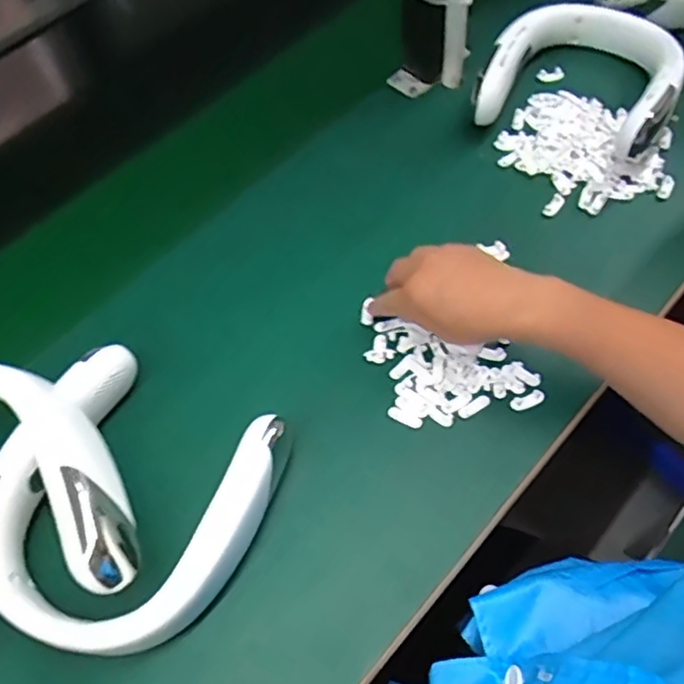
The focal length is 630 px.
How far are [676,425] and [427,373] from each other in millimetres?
195

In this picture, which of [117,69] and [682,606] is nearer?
[682,606]

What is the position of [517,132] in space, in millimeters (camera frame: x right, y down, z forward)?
(186, -219, 670)

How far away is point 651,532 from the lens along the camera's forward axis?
119.8cm

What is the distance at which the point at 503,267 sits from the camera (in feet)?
1.558

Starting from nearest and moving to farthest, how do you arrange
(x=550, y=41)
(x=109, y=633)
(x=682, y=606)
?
(x=682, y=606) < (x=109, y=633) < (x=550, y=41)

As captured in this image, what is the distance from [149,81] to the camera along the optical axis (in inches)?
71.26

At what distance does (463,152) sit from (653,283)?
0.257 metres

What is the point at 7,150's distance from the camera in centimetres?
225.3

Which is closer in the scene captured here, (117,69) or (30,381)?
(30,381)

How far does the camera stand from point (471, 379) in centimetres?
52.5

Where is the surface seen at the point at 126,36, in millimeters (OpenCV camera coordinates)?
(-539, -767, 1701)

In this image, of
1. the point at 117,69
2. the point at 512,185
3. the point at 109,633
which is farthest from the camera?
the point at 117,69

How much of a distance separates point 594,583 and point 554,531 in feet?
2.691

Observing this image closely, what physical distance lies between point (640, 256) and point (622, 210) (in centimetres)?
6.9

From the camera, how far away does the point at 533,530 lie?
4.107 feet

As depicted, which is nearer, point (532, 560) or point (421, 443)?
point (421, 443)

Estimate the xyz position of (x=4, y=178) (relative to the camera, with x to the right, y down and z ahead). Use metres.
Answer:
(-1.149, -0.555, 2.310)

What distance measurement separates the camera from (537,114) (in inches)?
26.64

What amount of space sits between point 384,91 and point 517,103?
0.504 ft

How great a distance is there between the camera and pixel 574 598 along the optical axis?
47.2 centimetres

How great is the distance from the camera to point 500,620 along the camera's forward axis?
47.3 cm

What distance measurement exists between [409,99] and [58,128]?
1.715m
